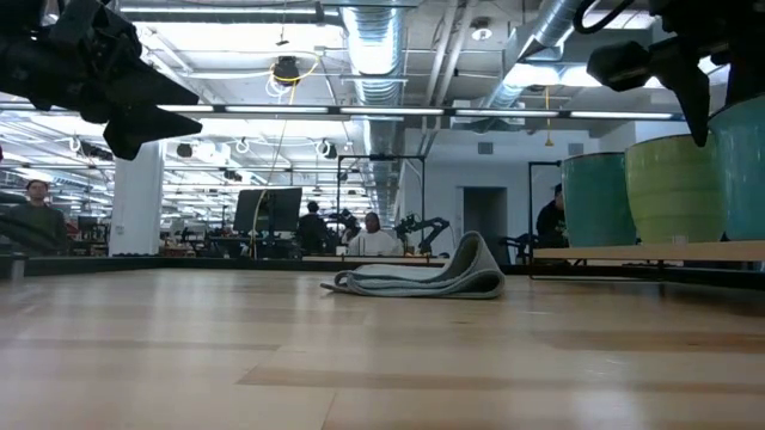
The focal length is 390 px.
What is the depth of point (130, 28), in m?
0.409
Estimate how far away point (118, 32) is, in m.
0.398
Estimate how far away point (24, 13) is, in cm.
36.1
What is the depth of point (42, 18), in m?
0.383
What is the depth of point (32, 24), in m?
0.379
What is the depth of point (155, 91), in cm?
37.0
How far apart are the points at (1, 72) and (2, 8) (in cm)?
6.2
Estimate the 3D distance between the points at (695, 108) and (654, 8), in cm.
8.7
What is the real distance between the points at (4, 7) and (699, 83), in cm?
61.9
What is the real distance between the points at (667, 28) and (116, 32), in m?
0.512
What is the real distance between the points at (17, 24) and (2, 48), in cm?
3.7
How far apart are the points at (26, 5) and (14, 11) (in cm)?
1.1
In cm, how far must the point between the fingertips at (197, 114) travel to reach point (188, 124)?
2.5
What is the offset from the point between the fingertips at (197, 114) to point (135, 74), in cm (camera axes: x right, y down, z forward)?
-3.7, -2.6, -4.5
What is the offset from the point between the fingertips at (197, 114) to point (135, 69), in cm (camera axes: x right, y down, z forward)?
-3.8, -3.0, -4.5
